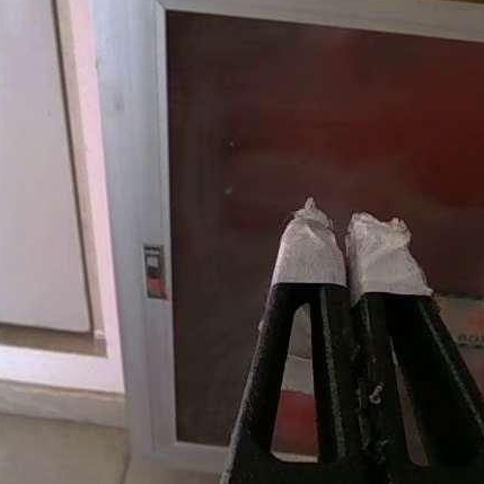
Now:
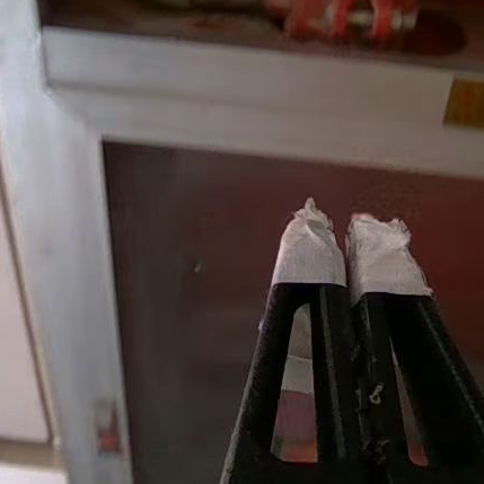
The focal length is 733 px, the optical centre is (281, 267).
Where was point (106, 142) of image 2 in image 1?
[169, 13]
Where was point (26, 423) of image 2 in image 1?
[71, 315]
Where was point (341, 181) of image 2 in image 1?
[343, 41]
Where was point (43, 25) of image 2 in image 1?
out of view
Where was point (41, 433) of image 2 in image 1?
[84, 324]
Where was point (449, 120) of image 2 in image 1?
out of view
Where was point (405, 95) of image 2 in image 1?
out of view
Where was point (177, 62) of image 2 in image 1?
out of view
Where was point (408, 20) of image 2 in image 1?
out of view
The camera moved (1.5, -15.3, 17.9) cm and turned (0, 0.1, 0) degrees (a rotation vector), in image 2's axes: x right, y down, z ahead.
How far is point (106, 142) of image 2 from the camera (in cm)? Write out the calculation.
In image 1: (169, 13)
Lens distortion: small
Corrected for the turn = (169, 13) rotated by (0, -0.1, 0) degrees = (168, 13)
Shift in y = 13 − 142 = -129 px
Pixels from centre = 13 − 267 = -254 px
Depth = (focal length × move down − pixels from centre × move ahead) / shift = (733 × (-15.3) − (-254) × 17.9) / (-129) = (-11214.9 − (-4546.6)) / (-129) = -6668.3 / (-129) = 51.7 cm
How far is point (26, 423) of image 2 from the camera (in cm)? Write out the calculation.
In image 1: (71, 315)
Lens distortion: small
Corrected for the turn = (71, 315) rotated by (0, -0.1, 0) degrees = (70, 315)
Shift in y = 315 − 423 = -108 px
Pixels from centre = 315 − 267 = 48 px
Depth = (focal length × move down − pixels from centre × move ahead) / shift = (733 × (-15.3) − 48 × 17.9) / (-108) = (-11214.9 − 859.2) / (-108) = -12074.1 / (-108) = 111.8 cm
